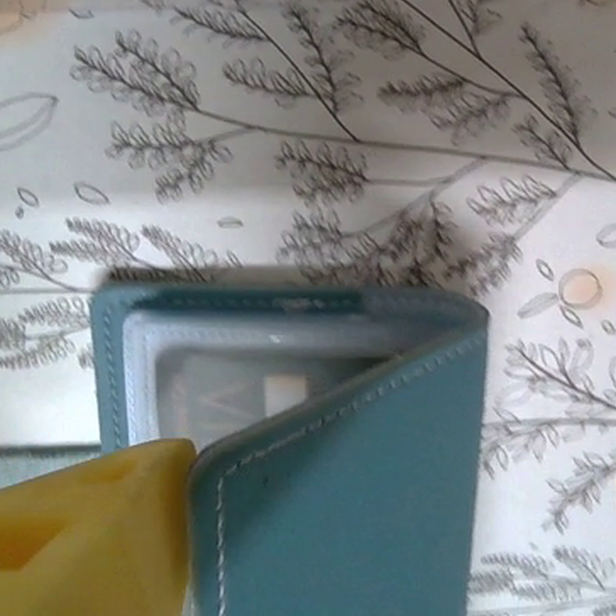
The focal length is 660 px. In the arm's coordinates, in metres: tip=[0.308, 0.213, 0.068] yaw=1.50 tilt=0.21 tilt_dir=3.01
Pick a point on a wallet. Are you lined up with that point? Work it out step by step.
Wallet: at (329, 405)
Where the gripper would land: (409, 390)
Gap right in the picture ≈ -0.011 m
Gap up in the picture ≈ 0.006 m, ignoring height (the point only appears below the landing spot because of the viewpoint)
Picture right, in the arm's axes = (cos(yaw), sin(yaw)) = (cos(1.50), sin(1.50)) = (0.071, 0.997)
Picture up, in the arm's axes = (-sin(yaw), cos(yaw)) = (-0.997, 0.071)
Move = gap right × picture right + gap up × picture up = -0.011 × (0.071, 0.997) + 0.006 × (-0.997, 0.071) = (-0.007, -0.011) m
New position = tip + move = (0.308, 0.213) + (-0.007, -0.011) = (0.301, 0.202) m
Distance to move = √((-0.007)² + (-0.011)²) = 0.013 m
Lined up (within 0.02 m)? 0.013 < 0.02, so yes
